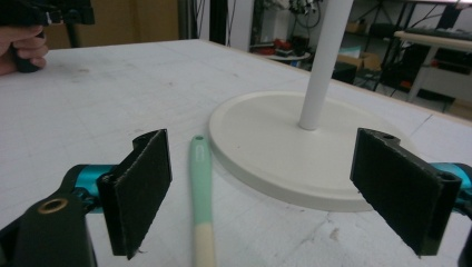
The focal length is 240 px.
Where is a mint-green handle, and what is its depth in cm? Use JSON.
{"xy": [200, 154], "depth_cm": 21.1}
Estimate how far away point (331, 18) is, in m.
0.202
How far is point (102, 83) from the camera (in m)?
0.353
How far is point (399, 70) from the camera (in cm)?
237.3
